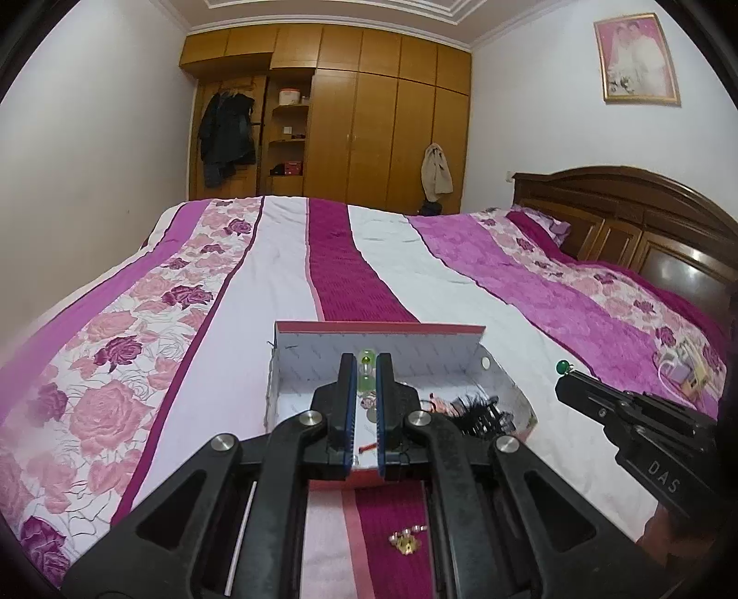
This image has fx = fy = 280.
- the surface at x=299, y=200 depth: 118.8 cm
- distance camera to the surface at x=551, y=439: 25.6 cm
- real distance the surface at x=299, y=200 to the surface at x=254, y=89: 226.0 cm
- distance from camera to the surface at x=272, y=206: 113.2 cm
